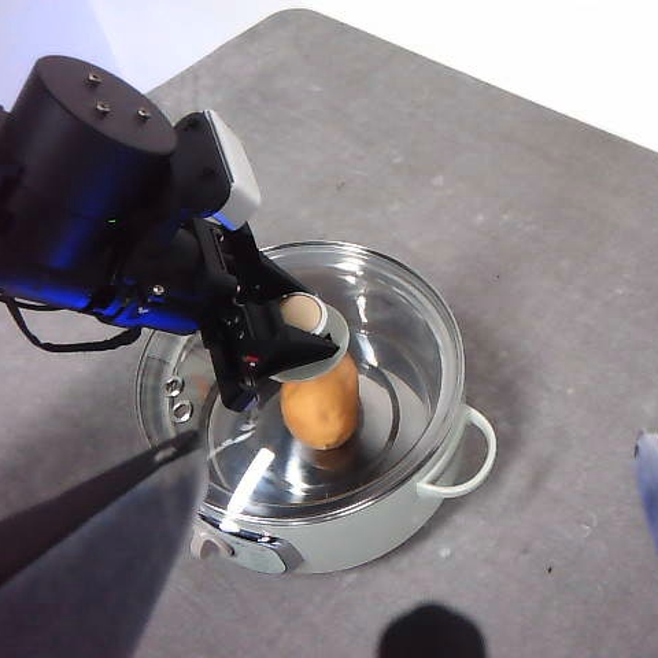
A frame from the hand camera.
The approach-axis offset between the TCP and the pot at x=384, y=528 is 250 millimeters.
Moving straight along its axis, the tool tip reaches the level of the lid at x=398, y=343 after 379 millimeters.
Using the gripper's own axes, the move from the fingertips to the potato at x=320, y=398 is 79 millimeters to the left, 154 millimeters down and 314 millimeters forward.
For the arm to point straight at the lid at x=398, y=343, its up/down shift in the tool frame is 135 millimeters down.
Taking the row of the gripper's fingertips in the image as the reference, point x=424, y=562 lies below it.
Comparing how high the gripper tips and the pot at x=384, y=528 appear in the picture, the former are higher.
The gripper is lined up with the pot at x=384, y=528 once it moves 27 millimeters to the left and 226 millimeters down.
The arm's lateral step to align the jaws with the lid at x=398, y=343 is 20 millimeters to the left.
